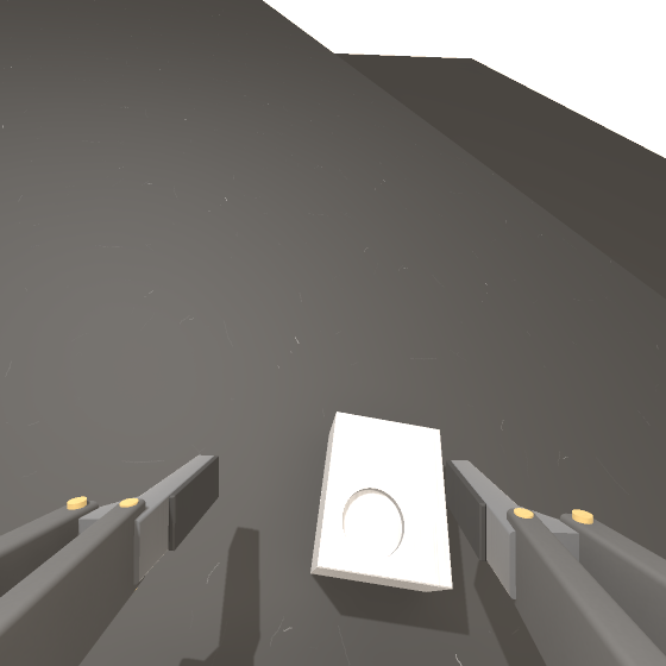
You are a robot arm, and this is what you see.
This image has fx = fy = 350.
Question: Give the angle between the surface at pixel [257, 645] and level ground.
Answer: Roughly 0 deg

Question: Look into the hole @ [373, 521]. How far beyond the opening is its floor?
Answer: Roughly 0.4 cm

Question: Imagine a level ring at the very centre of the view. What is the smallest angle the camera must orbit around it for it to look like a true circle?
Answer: Roughly 39 deg

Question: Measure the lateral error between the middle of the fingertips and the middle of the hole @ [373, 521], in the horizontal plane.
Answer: Roughly 2.4 cm

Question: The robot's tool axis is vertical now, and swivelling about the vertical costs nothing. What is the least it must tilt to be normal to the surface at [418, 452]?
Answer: Roughly 0 deg

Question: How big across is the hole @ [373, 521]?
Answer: Roughly 2.8 cm

